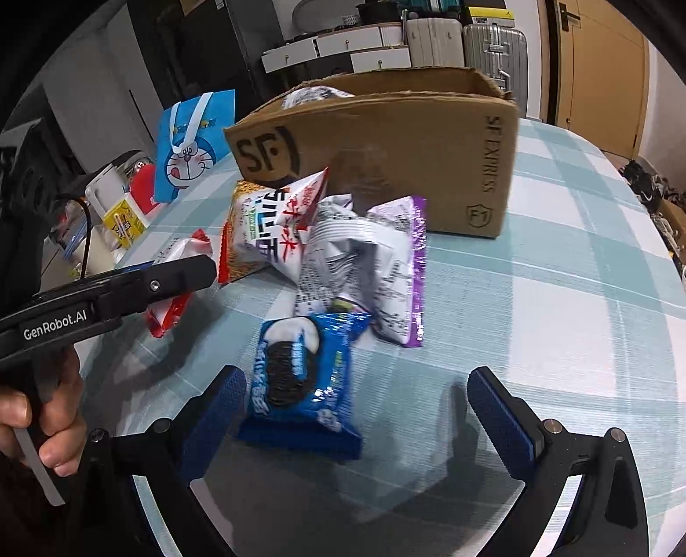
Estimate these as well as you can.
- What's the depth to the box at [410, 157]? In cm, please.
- 15cm
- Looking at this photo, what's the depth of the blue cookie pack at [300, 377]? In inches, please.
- 5in
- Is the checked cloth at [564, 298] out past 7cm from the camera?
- yes
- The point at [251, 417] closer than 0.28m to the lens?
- yes
